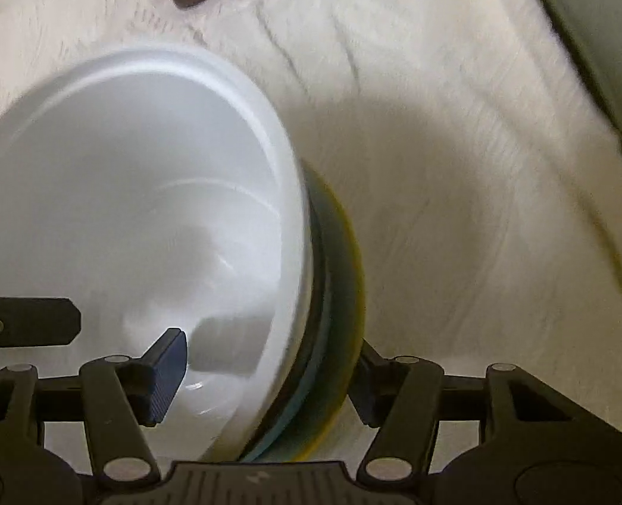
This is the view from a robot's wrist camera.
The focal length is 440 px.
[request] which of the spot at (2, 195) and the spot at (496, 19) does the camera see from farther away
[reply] spot at (496, 19)
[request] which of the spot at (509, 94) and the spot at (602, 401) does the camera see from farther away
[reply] spot at (509, 94)
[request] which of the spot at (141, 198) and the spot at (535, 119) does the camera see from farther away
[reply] spot at (535, 119)
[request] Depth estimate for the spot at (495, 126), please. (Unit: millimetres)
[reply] 207
